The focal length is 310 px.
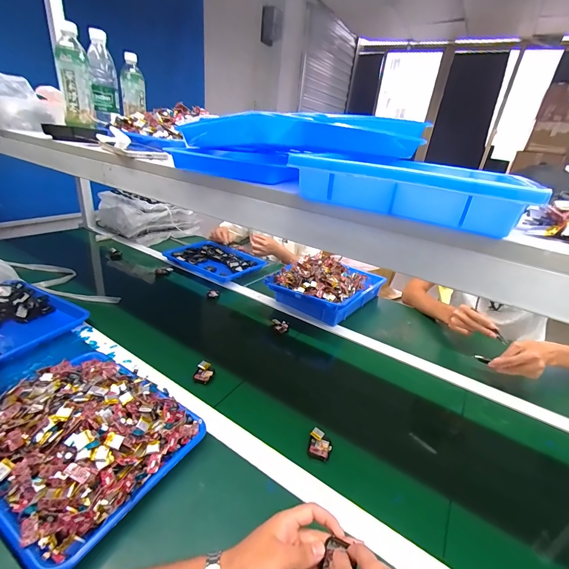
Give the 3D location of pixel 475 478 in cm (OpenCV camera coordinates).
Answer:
(60.3, 61.2, 98.7)

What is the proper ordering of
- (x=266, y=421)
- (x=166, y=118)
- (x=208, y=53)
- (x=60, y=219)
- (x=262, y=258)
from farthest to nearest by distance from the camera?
(x=208, y=53), (x=60, y=219), (x=262, y=258), (x=166, y=118), (x=266, y=421)

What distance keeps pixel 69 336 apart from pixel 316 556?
662mm

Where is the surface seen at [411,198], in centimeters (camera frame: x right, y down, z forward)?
(11.3, -7.6, 27.7)

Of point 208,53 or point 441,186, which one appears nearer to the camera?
point 441,186

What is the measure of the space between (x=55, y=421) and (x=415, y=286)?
0.996 m

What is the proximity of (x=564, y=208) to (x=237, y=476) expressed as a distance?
1.758 feet

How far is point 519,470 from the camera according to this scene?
0.904 meters

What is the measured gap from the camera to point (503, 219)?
25.3 cm

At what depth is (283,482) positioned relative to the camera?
70.4 centimetres

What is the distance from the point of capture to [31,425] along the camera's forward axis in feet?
1.488

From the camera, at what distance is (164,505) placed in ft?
1.429

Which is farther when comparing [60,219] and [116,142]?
[60,219]

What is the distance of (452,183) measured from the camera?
10.00 inches

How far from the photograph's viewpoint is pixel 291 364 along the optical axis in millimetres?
935

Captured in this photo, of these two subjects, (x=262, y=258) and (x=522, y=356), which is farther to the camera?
(x=262, y=258)

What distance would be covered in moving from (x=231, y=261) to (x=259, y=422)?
64.9cm

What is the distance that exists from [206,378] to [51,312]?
18.10 inches

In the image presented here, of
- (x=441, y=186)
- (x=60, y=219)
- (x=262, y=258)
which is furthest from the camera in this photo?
(x=60, y=219)

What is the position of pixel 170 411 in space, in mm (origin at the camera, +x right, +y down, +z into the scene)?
(-189, 210, 516)

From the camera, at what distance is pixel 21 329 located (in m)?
0.730

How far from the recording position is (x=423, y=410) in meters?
1.135

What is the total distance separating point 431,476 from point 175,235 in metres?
1.332
